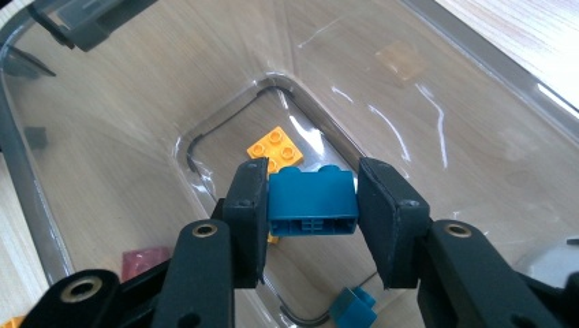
The distance separating the blue two-stud brick at 313,202 and the held brick at 275,149 is roughly one hundred twenty-eight millimetres.
As the crow flies, the spot at 226,190 to the spot at 432,125 is one hundred sixty-seven millimetres.
The distance from the camera to the spot at 204,34 exceeds that to the held brick at 275,149 by sixty-three millimetres.
The z-distance from the camera to the spot at 432,125 is two hundred twenty-six millimetres.
